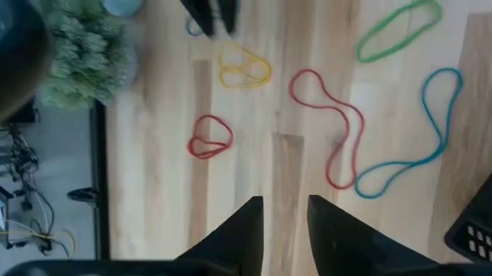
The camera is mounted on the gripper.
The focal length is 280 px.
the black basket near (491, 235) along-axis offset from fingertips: 10 centimeters
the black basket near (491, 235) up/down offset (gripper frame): 8 centimeters down
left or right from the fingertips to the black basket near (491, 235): right
